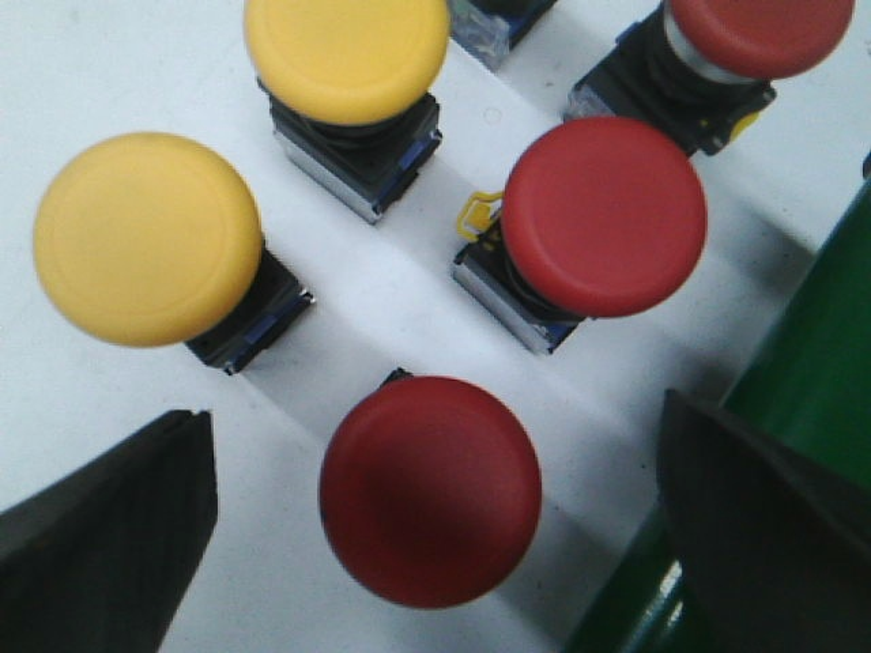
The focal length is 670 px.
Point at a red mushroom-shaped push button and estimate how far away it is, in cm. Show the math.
Location: (430, 476)
Opposite edges: (430, 377), (430, 607)
Size in the image = 607 - 377 = 230 px
Actual size ≈ 3.8 cm
Distance from the camera = focal length × actual size / size in the image = 670 × 3.8 / 230 = 11.1 cm
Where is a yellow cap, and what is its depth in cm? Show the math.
Location: (150, 238)
Opposite edges: (34, 239), (261, 239)
Size in the image = 261 - 34 = 227 px
Actual size ≈ 3.8 cm
Distance from the camera = focal length × actual size / size in the image = 670 × 3.8 / 227 = 11.2 cm
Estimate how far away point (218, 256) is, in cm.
11.6
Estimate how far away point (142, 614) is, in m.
0.08
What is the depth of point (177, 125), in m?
0.20
